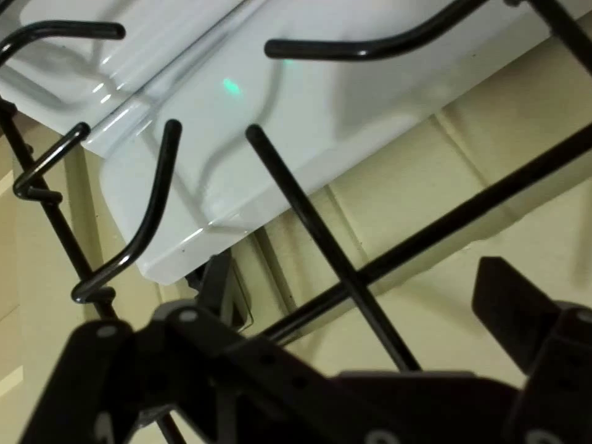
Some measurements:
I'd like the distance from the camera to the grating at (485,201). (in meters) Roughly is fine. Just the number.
0.15

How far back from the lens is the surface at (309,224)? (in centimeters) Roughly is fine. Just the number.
16

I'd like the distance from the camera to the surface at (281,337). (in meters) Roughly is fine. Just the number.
0.17

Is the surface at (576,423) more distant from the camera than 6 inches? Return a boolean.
False

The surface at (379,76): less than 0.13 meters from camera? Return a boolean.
False

